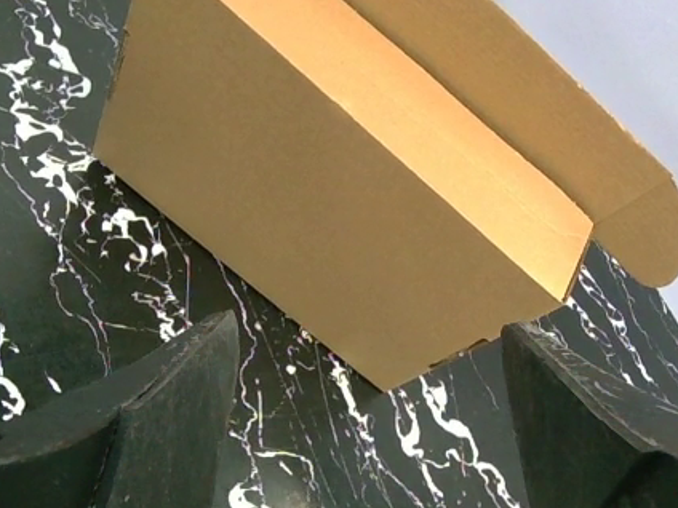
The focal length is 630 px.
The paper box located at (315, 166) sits 0.324 m from the camera.
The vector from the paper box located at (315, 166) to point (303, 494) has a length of 0.200 m.
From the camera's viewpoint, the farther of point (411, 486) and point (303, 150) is point (411, 486).
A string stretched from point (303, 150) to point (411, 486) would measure 0.243 m.
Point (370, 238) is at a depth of 0.339 m.
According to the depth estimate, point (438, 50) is 0.314 m from the camera.
